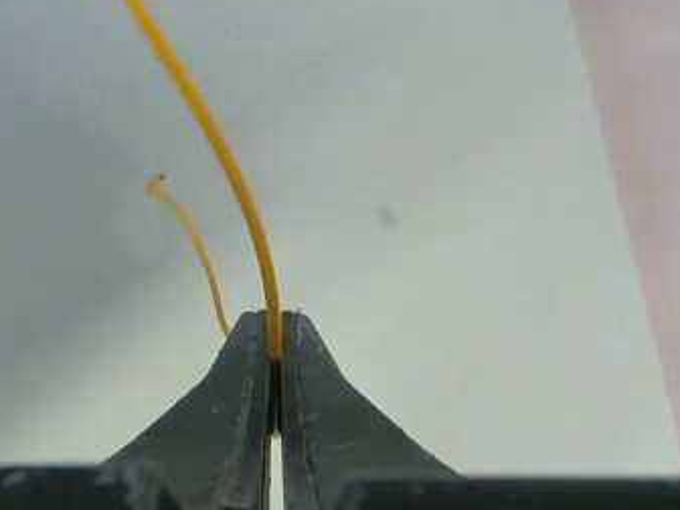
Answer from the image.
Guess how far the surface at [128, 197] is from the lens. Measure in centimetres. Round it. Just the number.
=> 23
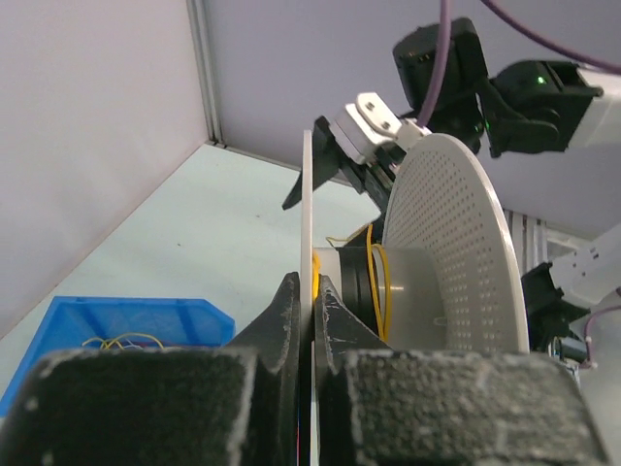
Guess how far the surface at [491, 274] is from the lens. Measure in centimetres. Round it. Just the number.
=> 13
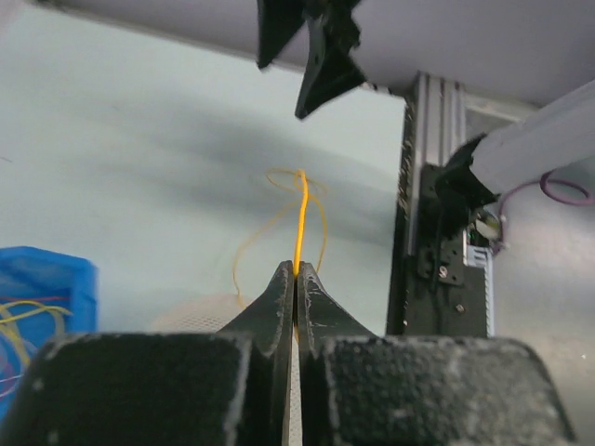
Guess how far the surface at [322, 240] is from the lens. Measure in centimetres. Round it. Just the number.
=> 52
